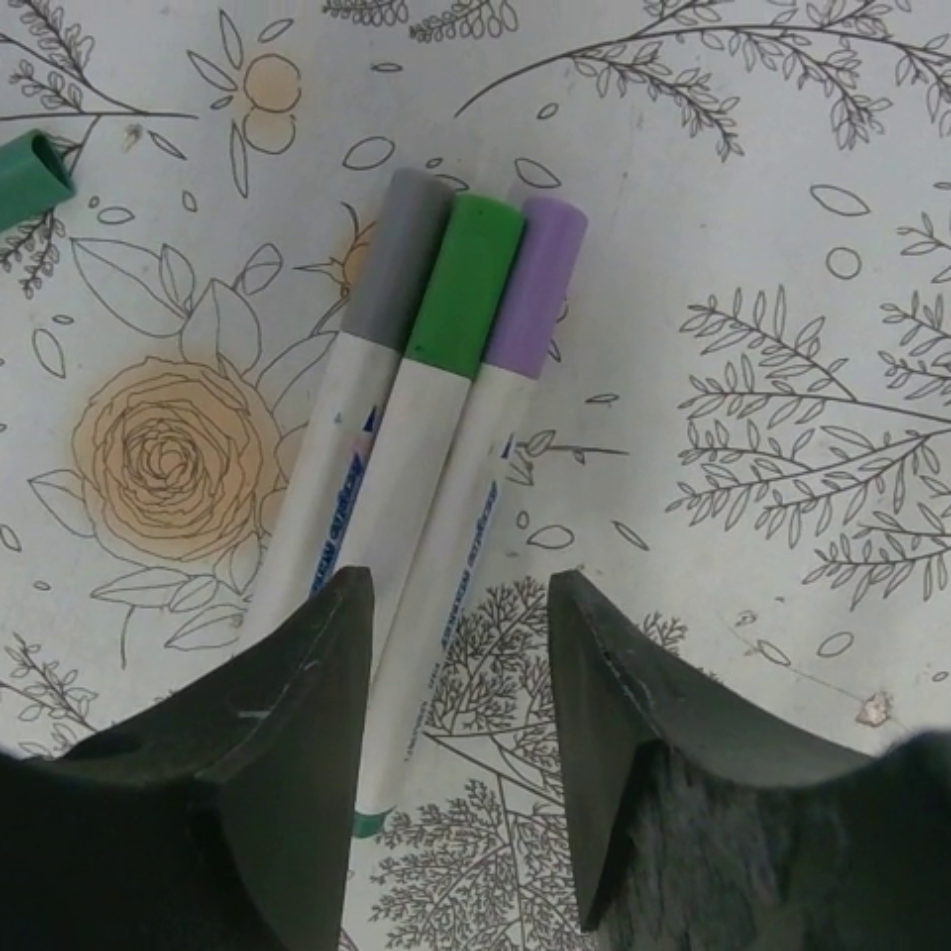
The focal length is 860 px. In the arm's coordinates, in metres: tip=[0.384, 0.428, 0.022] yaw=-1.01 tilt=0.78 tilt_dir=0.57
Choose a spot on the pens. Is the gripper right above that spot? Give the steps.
Pens: pixel (411, 454)
Spot straight below the gripper: (462, 578)
Offset right in the picture ≈ -0.009 m
Offset up in the picture ≈ 0.023 m
Picture right, in the arm's axes = (cos(yaw), sin(yaw)) = (cos(-1.01), sin(-1.01)) = (0.532, -0.847)
Picture up, in the arm's axes = (-sin(yaw), cos(yaw)) = (0.847, 0.532)
Move = offset right × picture right + offset up × picture up = -0.009 × (0.532, -0.847) + 0.023 × (0.847, 0.532) = (0.015, 0.020) m
Target = tip + move = (0.384, 0.428) + (0.015, 0.020) = (0.399, 0.448) m
Distance to move = √(0.015² + 0.020²) = 0.025 m
Lined up (within 0.02 m)? 0.025 ≥ 0.02, so no
